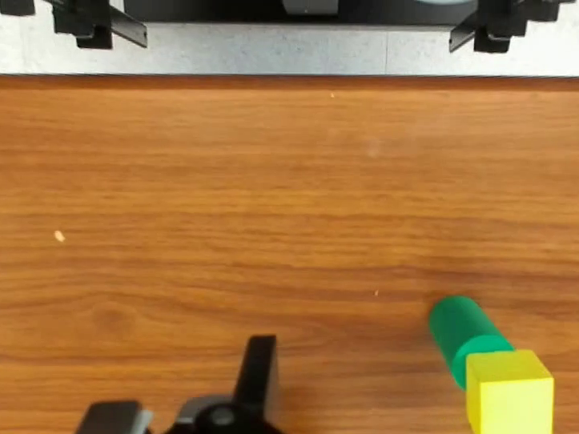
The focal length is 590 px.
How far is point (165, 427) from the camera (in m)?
0.333
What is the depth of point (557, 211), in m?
0.307
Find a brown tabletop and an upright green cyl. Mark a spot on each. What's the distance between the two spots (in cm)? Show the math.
Brown tabletop: at (276, 200), depth ≈ 30.4 cm
Upright green cyl: at (467, 331), depth ≈ 27.2 cm
Gap in the image plane ≈ 11.3 cm
Depth gap = 30.4 - 27.2 = 3.2 cm
Total distance = √(gap in the image plane² + depth gap²) = √(11.3² + 3.2²) = 11.7 cm
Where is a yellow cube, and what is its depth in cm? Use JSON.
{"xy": [513, 406], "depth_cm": 23.8}
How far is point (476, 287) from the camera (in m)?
0.318
